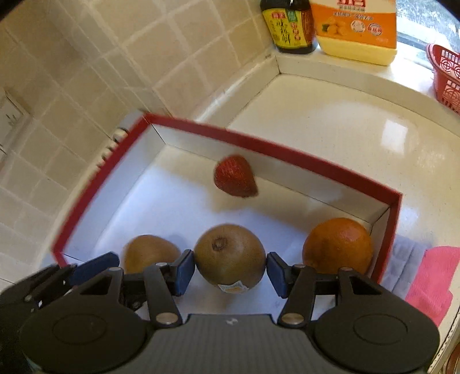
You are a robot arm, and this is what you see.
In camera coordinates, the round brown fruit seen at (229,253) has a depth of 118 mm.
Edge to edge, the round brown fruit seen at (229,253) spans 44 mm.
